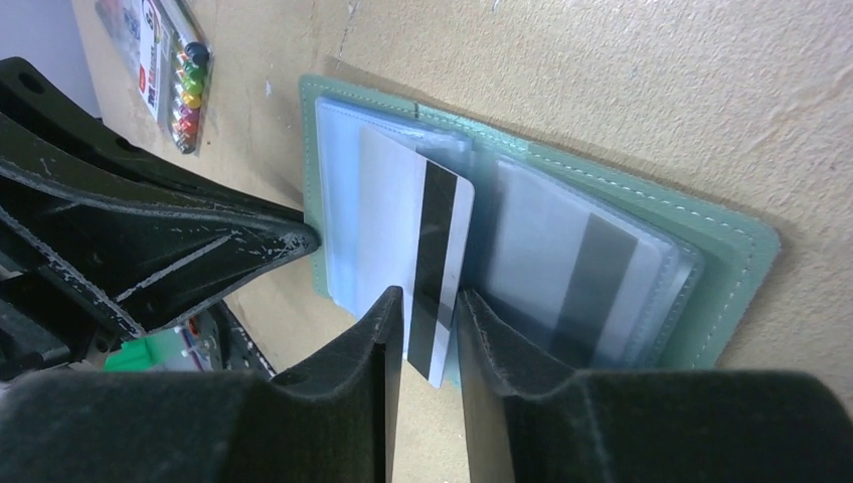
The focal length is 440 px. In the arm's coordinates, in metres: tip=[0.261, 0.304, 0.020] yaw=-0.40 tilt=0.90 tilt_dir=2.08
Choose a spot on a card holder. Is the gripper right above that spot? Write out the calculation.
Card holder: pixel (715, 235)
Going straight down, the gripper lands at: (431, 292)
Offset right in the image ≈ 0.076 m
Offset up in the image ≈ 0.039 m
Image right, in the arm's axes = (cos(yaw), sin(yaw)) = (cos(-0.40), sin(-0.40)) = (0.921, -0.389)
Image up, in the arm's axes = (-sin(yaw), cos(yaw)) = (0.389, 0.921)
Move = offset right × image right + offset up × image up = 0.076 × (0.921, -0.389) + 0.039 × (0.389, 0.921) = (0.085, 0.006) m
Target = tip + move = (0.261, 0.304) + (0.085, 0.006) = (0.346, 0.310) m
Length of the move = √(0.085² + 0.006²) = 0.085 m
Lined up (within 0.02 m)? 0.085 ≥ 0.02, so no
